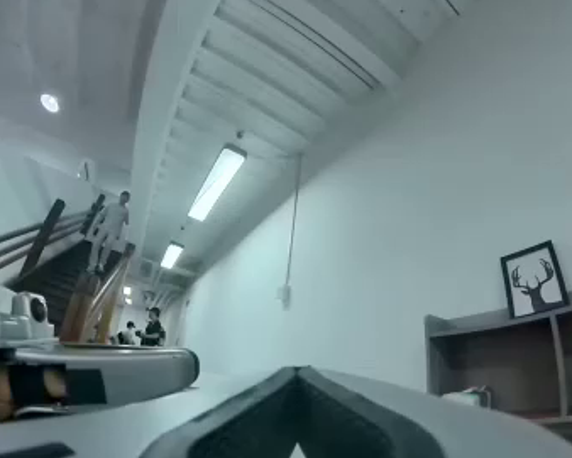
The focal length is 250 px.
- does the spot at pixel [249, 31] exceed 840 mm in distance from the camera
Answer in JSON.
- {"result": true}
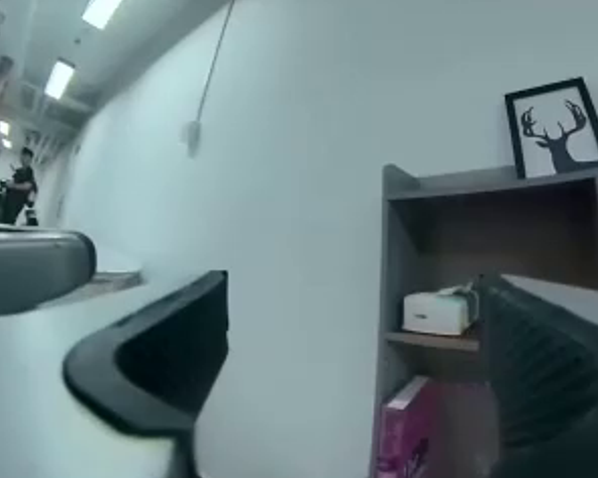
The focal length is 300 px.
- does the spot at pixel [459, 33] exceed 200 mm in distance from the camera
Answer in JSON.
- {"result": true}
